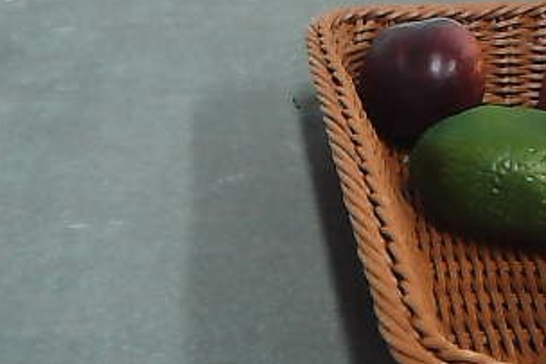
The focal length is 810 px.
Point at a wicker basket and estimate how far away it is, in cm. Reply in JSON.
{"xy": [494, 329], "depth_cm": 29.7}
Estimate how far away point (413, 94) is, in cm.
38.1
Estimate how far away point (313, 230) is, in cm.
36.6
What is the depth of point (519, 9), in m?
0.434
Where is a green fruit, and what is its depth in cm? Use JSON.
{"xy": [510, 174], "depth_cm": 31.0}
